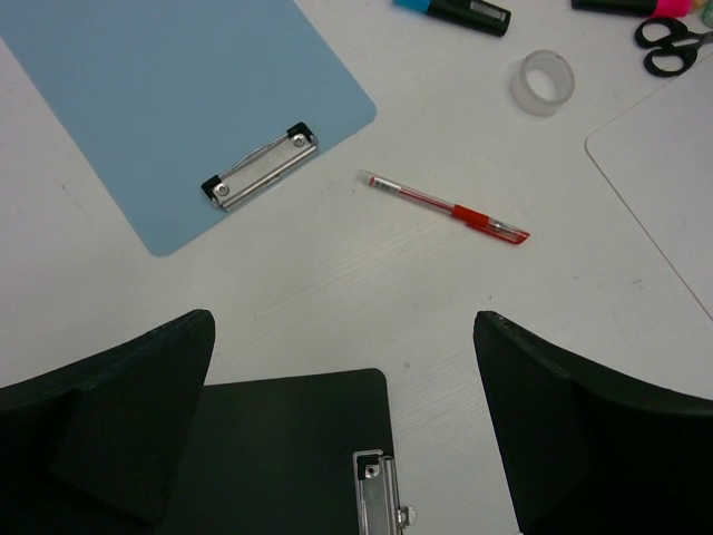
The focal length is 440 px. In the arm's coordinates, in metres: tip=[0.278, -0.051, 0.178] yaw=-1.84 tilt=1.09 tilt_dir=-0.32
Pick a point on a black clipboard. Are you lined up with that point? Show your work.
Black clipboard: pixel (267, 457)
Spot straight below the gripper: (333, 343)
Offset right in the image: about -0.046 m
Offset up in the image: about -0.081 m
Image right, in the arm's axes = (cos(yaw), sin(yaw)) = (cos(-1.84), sin(-1.84)) = (-0.266, -0.964)
Image up, in the arm's axes = (-sin(yaw), cos(yaw)) = (0.964, -0.266)
Move = offset right * image right + offset up * image up = -0.046 * (-0.266, -0.964) + (-0.081) * (0.964, -0.266) = (-0.066, 0.066) m
Goal = tip + move = (0.278, -0.051) + (-0.066, 0.066) = (0.212, 0.015) m
Length of the move = sqrt((-0.066)^2 + 0.066^2) = 0.093 m
Lined up (within 0.02 m)? 0.093 >= 0.02, so no
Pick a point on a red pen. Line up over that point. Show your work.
Red pen: pixel (447, 208)
Spot straight below the gripper: (333, 343)
Offset right in the image: about 0.092 m
Offset up in the image: about 0.107 m
Image right, in the arm's axes = (cos(yaw), sin(yaw)) = (cos(-1.84), sin(-1.84)) = (-0.266, -0.964)
Image up, in the arm's axes = (-sin(yaw), cos(yaw)) = (0.964, -0.266)
Move = offset right * image right + offset up * image up = 0.092 * (-0.266, -0.964) + 0.107 * (0.964, -0.266) = (0.079, -0.117) m
Goal = tip + move = (0.278, -0.051) + (0.079, -0.117) = (0.357, -0.168) m
Length of the move = sqrt(0.079^2 + (-0.117)^2) = 0.141 m
Lined up before the move (within 0.02 m)? 0.141 >= 0.02, so no
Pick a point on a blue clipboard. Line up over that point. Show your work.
Blue clipboard: pixel (167, 100)
Spot straight below the gripper: (333, 343)
Offset right in the image: about -0.136 m
Offset up in the image: about 0.195 m
Image right, in the arm's axes = (cos(yaw), sin(yaw)) = (cos(-1.84), sin(-1.84)) = (-0.266, -0.964)
Image up, in the arm's axes = (-sin(yaw), cos(yaw)) = (0.964, -0.266)
Move = offset right * image right + offset up * image up = -0.136 * (-0.266, -0.964) + 0.195 * (0.964, -0.266) = (0.224, 0.079) m
Goal = tip + move = (0.278, -0.051) + (0.224, 0.079) = (0.502, 0.028) m
Length of the move = sqrt(0.224^2 + 0.079^2) = 0.238 m
Lined up before the move (within 0.02 m)? 0.238 >= 0.02, so no
